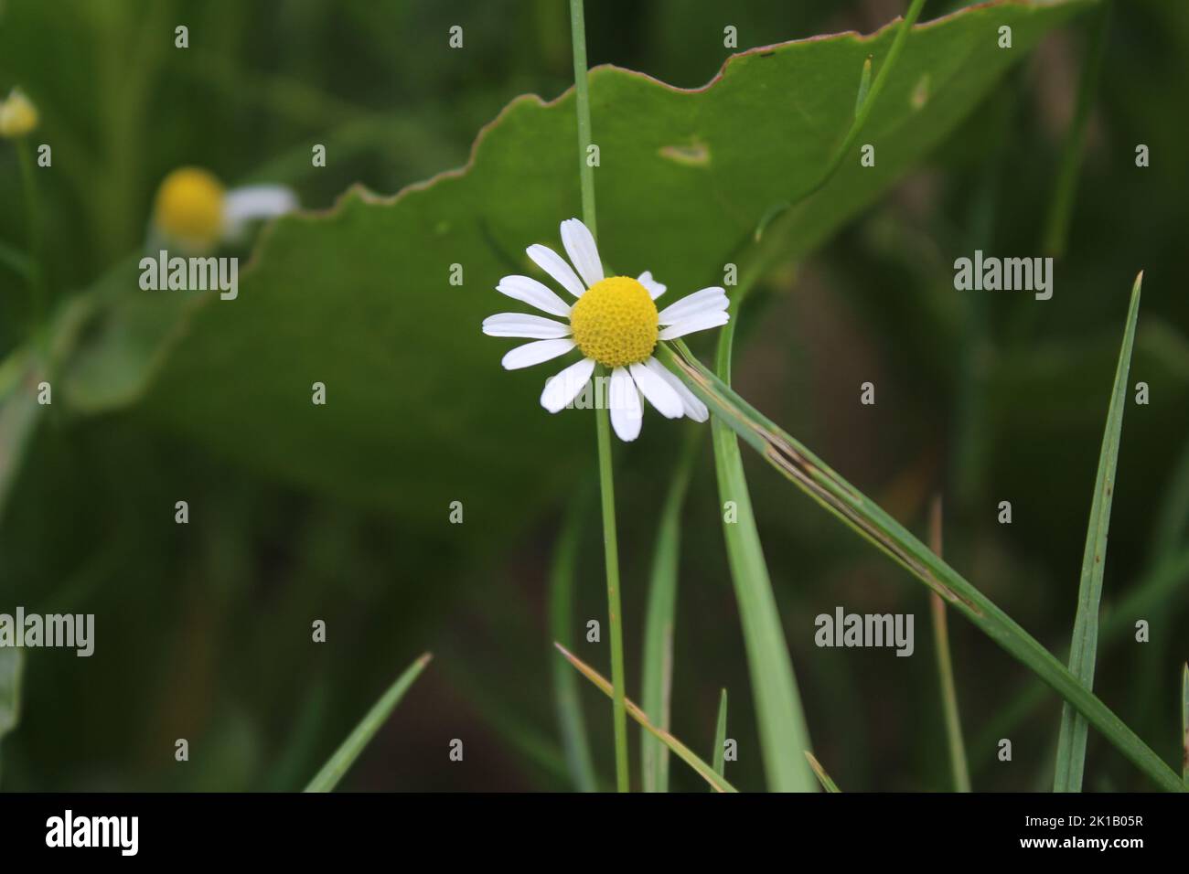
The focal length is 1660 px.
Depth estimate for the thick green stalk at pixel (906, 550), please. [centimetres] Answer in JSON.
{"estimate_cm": 13.9}

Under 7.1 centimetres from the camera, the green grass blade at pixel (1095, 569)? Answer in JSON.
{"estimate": false}

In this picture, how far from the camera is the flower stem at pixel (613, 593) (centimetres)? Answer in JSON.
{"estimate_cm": 13.8}

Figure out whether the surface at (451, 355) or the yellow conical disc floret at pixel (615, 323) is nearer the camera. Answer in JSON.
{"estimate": "yellow conical disc floret at pixel (615, 323)"}

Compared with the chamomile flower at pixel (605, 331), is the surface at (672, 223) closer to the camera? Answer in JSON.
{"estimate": false}

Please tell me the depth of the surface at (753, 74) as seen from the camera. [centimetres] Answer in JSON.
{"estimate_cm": 16.3}

